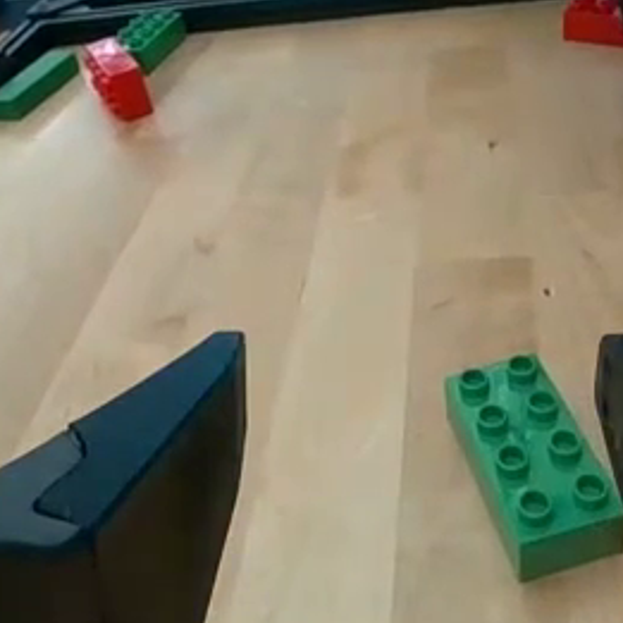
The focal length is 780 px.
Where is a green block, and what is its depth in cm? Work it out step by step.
Pixel: (545, 480)
Endpoints: (494, 365), (579, 563)
Span in pixels = √((579 − 494)² + (563 − 365)²) = 215 px
True span ≈ 6.4 cm
Distance = focal length × true span / span in pixels = 780 × 6.4 / 215 = 23.2 cm
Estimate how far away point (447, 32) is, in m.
0.520
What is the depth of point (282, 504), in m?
0.245
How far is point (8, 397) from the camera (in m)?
0.302
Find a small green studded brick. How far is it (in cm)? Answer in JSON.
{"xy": [151, 34], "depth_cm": 54.1}
